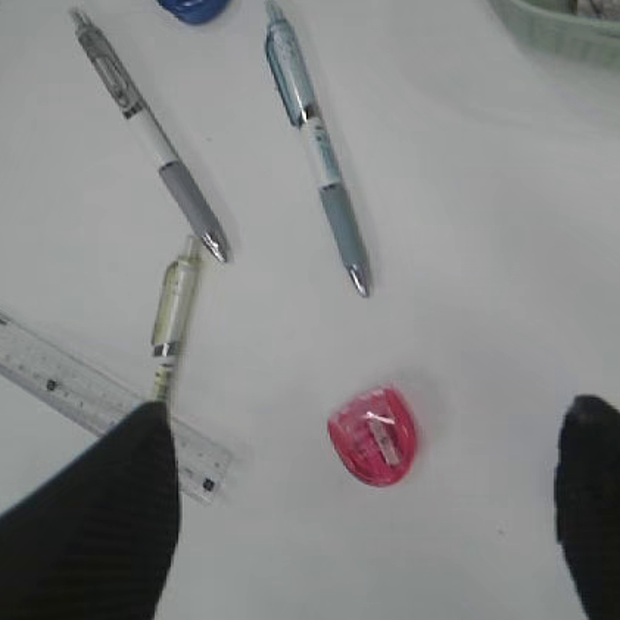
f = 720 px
**Question:** how far left-right is the pink sharpener relative to the hand
**Answer:** 0.7 centimetres right, more or less.

**Question:** Would the gripper still be short of the pink sharpener after advancing 23 centimetres in the direction it points?
**Answer:** No.

**Question:** Operator here: in the gripper camera, should I jog up or down to aim at the pink sharpener?
**Answer:** Looks like down.

